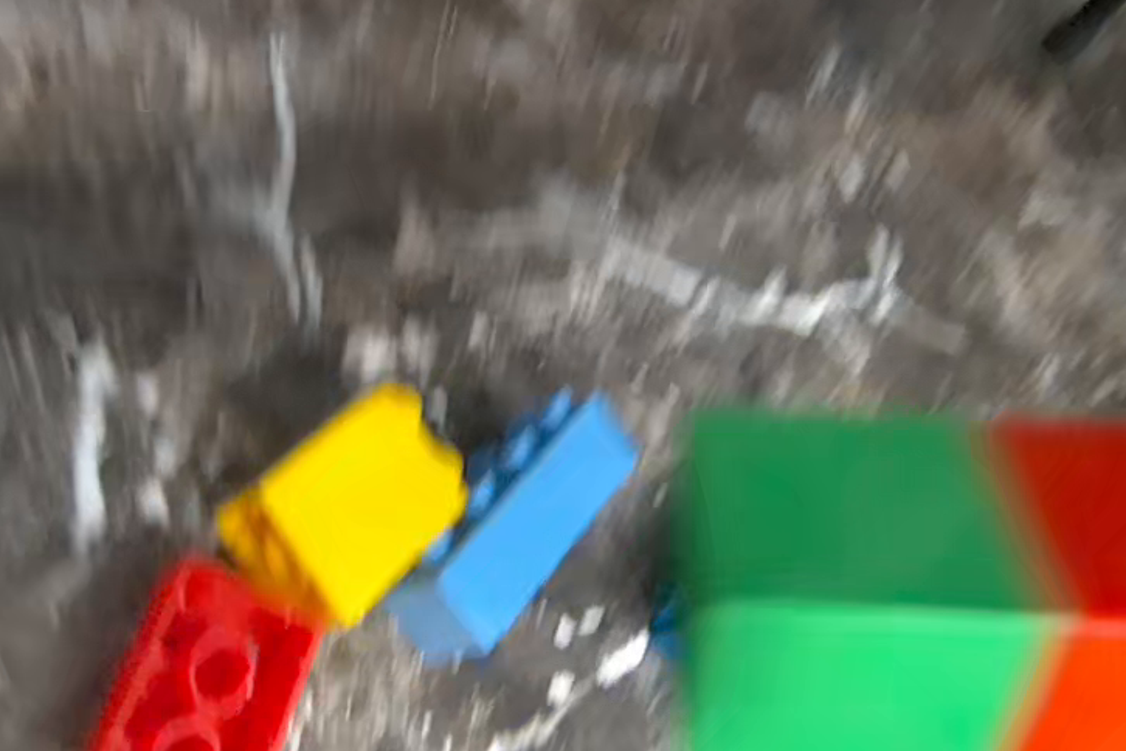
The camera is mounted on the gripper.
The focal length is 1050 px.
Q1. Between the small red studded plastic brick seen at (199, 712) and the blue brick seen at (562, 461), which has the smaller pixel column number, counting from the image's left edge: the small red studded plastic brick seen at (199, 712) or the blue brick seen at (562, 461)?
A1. the small red studded plastic brick

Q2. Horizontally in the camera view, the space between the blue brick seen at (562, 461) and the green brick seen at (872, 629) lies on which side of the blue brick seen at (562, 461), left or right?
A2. right

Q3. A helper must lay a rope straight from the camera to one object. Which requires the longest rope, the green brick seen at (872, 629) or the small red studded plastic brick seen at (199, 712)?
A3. the small red studded plastic brick

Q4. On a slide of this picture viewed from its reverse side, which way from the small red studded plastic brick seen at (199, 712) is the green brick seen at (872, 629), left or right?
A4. left

